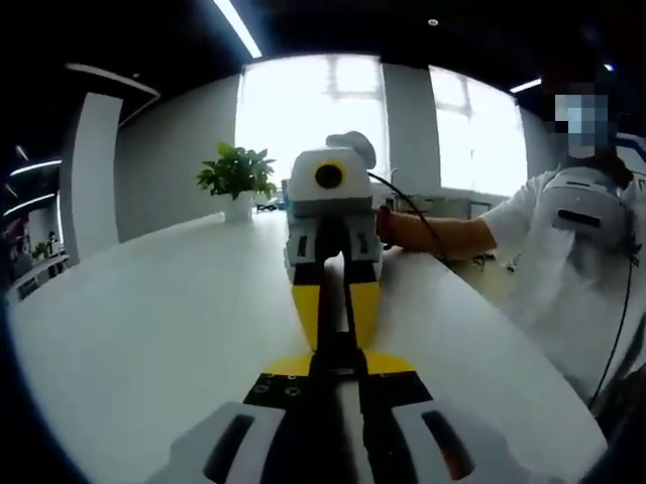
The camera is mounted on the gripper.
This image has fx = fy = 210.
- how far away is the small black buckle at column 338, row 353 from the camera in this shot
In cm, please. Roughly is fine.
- approx. 13cm
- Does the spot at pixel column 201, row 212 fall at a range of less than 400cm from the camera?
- yep
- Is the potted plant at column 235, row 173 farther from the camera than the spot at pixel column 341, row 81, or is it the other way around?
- the spot at pixel column 341, row 81
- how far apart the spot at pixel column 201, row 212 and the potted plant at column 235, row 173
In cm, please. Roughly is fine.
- approx. 184cm
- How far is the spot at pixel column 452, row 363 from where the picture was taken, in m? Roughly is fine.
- approx. 0.11m
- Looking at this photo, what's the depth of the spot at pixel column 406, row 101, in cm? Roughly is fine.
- approx. 193cm
